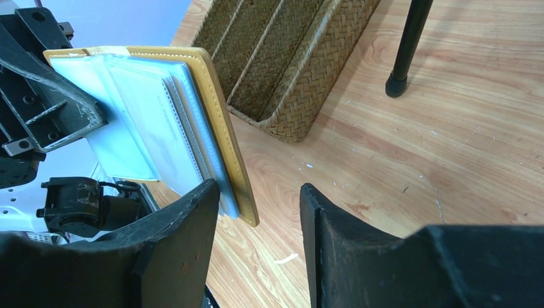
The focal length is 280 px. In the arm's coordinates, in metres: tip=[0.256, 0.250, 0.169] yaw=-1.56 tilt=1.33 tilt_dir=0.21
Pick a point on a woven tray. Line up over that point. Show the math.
Woven tray: at (280, 49)
Where the gripper would land: (258, 185)
Error right in the image ≈ -0.070 m (measured in the arm's xy plane; from this camera angle, the point appears right of the landing spot)
Error up in the image ≈ 0.220 m
Image right, in the arm's axes = (cos(yaw), sin(yaw)) = (cos(-1.56), sin(-1.56)) = (0.011, -1.000)
Image up, in the arm's axes = (-sin(yaw), cos(yaw)) = (1.000, 0.011)
Move = error right × image right + error up × image up = -0.070 × (0.011, -1.000) + 0.220 × (1.000, 0.011) = (0.219, 0.072) m
New position = tip + move = (0.256, 0.250) + (0.219, 0.072) = (0.475, 0.322) m
Distance to move = √(0.219² + 0.072²) = 0.231 m
Lined up before moving (within 0.02 m)? 0.231 ≥ 0.02, so no
